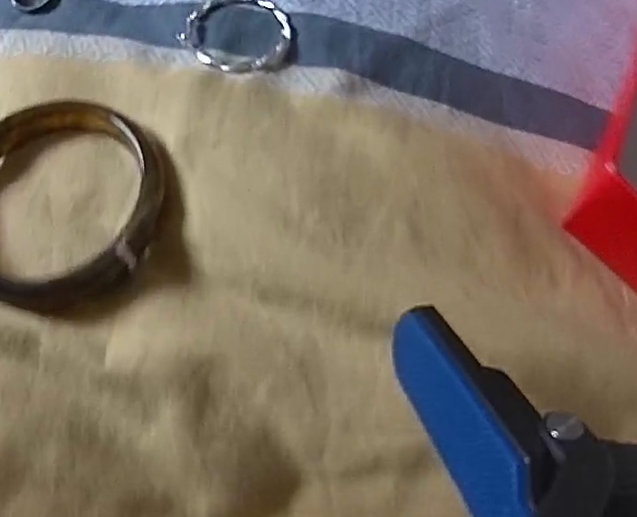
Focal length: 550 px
**From where this photo was taken, how far away is point 480,226? (Unit: mm)**
It's roughly 176 millimetres from the lens.

**How far is point 480,226 located from point 326,496? (Unit: mm)**
Somewhere around 94 millimetres.

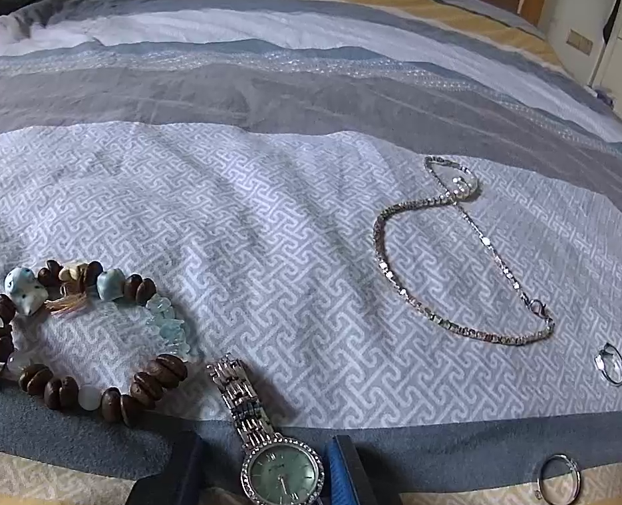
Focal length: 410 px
**From where this photo was taken, how far away is the bed at 189,187? (Unit: mm)**
It's roughly 184 millimetres from the lens.

**How far is point 243,490 located from the watch at 281,473? (Unit: mm)**
Somewhere around 11 millimetres.

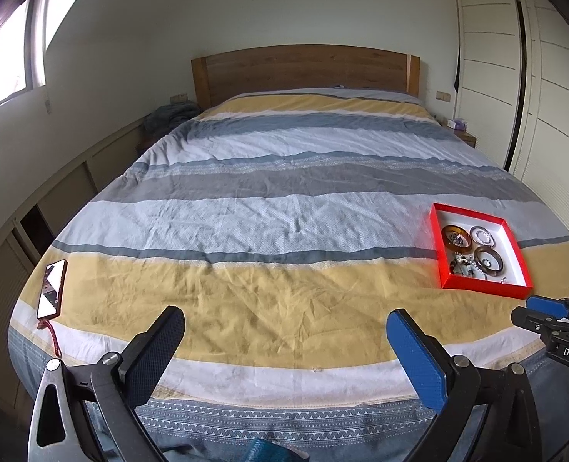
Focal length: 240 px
**From where this photo was taken, how far away is the wide bed at 281,217? (Unit: mm)**
It's roughly 470 millimetres from the lens.

**How far is the wide bed at 281,217 located from point 258,43? (Unit: mm)**
Somewhere around 1709 millimetres.

